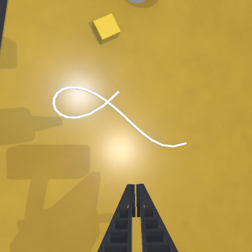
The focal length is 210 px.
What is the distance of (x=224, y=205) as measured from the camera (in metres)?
0.373

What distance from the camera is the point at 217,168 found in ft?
1.199

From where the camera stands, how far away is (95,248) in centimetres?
31.8

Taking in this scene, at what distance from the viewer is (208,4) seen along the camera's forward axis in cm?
34.6

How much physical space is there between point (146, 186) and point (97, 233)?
10.2cm

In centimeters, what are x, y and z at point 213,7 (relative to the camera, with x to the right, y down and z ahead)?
(14.7, -19.9, 34.8)

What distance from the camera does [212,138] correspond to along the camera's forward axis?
0.360m

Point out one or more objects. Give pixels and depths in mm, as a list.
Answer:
- block [106, 28]: 284 mm

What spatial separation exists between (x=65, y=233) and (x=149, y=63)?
28.1 cm

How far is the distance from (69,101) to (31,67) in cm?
6.5

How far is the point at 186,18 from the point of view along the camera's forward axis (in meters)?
0.337

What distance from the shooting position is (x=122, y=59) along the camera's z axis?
0.314 metres

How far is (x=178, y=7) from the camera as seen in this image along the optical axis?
0.332m

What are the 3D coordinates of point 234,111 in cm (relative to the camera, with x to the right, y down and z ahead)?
(19.4, -2.6, 36.9)

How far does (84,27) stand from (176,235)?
0.359 m
